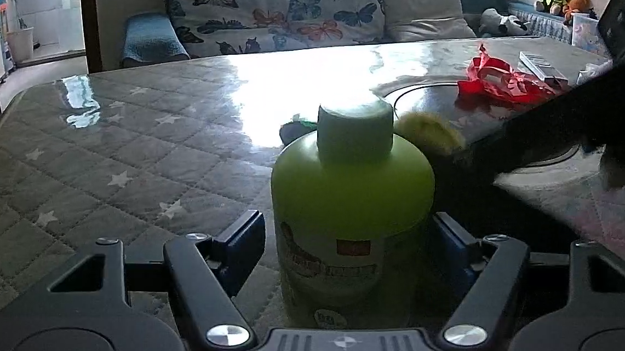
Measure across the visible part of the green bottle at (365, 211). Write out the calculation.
Actual size ≈ 5.0 cm
Endpoints: (273, 213), (431, 211)
Size in the image = sqrt((431 - 273)^2 + (213 - 211)^2) = 158 px
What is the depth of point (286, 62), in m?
0.592
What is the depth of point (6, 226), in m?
0.212
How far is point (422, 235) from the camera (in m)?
0.128
